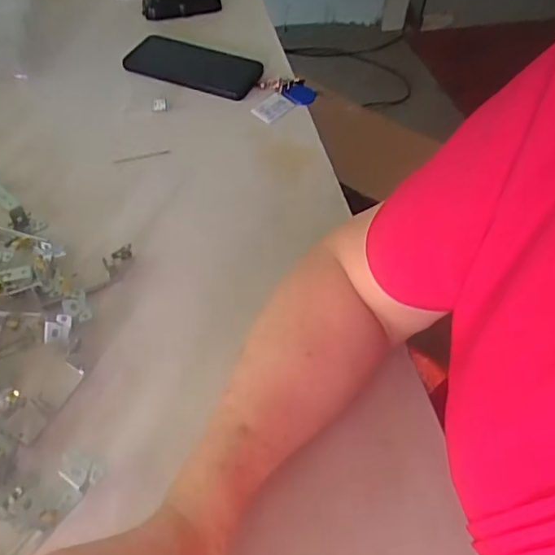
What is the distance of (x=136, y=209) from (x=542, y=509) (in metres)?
0.431

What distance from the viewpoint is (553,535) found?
24.8cm

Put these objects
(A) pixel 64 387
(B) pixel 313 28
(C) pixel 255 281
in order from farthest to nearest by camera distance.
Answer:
(B) pixel 313 28 → (C) pixel 255 281 → (A) pixel 64 387

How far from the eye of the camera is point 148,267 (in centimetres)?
50.4

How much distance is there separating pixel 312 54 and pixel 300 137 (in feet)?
6.814

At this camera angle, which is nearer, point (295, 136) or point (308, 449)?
point (308, 449)

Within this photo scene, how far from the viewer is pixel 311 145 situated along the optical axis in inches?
24.39

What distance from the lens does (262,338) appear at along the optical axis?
36.5 centimetres

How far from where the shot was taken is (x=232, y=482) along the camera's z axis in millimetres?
311

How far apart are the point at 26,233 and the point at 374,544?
1.293 feet

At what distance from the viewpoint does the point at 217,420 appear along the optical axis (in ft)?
1.124

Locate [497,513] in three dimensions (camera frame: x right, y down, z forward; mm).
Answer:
(108, 116, 267)

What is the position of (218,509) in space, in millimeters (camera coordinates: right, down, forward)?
(-32, 127, 299)

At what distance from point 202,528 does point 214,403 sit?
11.4 cm

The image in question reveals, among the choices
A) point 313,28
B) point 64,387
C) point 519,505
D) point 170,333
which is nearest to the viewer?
point 519,505

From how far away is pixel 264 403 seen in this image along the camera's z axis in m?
0.340

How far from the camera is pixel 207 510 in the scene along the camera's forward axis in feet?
0.971

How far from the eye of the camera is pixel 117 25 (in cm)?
78.4

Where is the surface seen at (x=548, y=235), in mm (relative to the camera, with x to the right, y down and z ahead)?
(126, -19, 254)

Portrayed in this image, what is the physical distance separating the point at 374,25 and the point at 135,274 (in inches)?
89.17

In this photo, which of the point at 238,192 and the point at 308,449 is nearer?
the point at 308,449

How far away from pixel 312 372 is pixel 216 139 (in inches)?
13.04
